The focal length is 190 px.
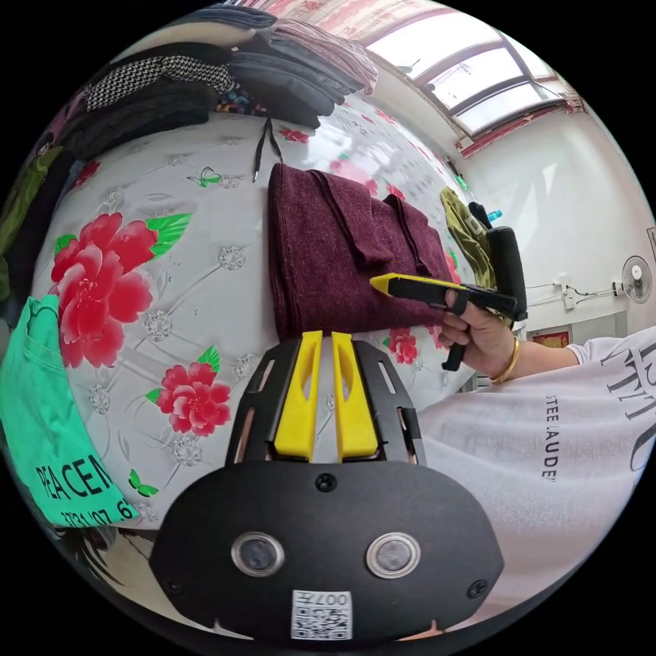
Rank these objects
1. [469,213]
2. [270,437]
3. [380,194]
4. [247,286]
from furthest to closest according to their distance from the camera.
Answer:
[469,213], [380,194], [247,286], [270,437]

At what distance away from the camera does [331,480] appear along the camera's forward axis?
0.157ft

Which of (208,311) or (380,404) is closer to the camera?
(380,404)

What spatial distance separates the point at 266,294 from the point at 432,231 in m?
0.49

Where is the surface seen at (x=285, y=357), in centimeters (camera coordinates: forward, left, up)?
(9.8, 2.3, -1.2)

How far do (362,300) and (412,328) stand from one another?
0.17 metres

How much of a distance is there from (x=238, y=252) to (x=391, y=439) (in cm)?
24.6

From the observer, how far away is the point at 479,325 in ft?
0.62

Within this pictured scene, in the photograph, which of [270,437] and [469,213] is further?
[469,213]

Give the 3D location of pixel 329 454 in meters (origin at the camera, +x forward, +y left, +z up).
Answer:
(0.221, 0.001, -0.159)

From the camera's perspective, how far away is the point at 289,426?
68 millimetres

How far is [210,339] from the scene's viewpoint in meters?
0.18

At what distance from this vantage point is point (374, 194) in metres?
0.39

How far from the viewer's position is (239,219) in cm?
21.7

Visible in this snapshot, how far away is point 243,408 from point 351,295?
0.20 meters

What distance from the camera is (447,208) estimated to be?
0.67m

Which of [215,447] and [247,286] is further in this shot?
[247,286]

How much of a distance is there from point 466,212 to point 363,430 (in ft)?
3.61

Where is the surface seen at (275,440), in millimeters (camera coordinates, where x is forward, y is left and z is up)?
(62, 20, -39)

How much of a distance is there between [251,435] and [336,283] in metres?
0.21

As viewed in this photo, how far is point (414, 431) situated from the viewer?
0.217 ft

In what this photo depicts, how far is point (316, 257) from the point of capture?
236 millimetres

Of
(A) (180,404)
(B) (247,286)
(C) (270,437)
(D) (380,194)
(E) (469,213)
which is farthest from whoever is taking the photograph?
(E) (469,213)
